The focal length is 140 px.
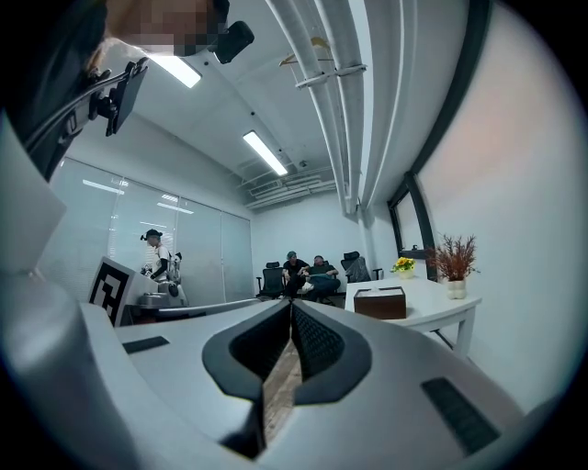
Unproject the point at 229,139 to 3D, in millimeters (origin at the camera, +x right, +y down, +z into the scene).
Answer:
(-1316, -1935, 2425)

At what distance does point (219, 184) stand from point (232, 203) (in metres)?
0.65

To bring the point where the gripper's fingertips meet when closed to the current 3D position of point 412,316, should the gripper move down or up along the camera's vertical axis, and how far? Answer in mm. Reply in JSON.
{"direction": "down", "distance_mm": 264}

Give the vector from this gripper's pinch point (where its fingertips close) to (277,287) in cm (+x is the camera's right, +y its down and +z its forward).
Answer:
(-36.7, 123.3, 304.2)

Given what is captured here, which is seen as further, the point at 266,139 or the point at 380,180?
the point at 266,139

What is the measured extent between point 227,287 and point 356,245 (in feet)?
10.69

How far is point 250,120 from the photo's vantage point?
81.01 inches

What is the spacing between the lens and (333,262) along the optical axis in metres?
3.34

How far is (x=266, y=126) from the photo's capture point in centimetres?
212.0

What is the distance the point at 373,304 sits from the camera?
0.47 meters

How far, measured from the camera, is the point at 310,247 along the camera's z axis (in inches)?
141.89

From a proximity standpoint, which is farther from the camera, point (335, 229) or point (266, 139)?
point (335, 229)

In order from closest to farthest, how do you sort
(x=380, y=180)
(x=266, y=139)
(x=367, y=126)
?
(x=367, y=126), (x=380, y=180), (x=266, y=139)

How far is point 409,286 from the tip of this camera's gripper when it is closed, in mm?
1034

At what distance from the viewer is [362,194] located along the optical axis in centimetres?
232.8

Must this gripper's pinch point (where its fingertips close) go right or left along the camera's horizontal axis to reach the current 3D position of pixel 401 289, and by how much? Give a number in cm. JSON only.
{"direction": "right", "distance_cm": 45.7}

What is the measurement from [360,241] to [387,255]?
1.17 meters

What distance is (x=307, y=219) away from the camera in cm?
377.9

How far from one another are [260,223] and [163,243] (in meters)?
2.70

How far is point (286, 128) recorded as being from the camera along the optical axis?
2.22 meters

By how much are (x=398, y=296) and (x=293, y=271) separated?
2.84 metres

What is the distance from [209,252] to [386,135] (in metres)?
3.48

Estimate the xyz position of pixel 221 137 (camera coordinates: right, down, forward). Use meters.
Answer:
(-1.443, -1.958, 2.327)

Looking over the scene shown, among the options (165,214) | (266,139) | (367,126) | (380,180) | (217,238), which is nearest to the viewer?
(367,126)

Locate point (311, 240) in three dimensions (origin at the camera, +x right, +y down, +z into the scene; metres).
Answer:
(0.499, 0.177, 3.627)

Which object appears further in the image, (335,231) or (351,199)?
(335,231)

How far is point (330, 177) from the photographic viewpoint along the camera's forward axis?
343.6 cm
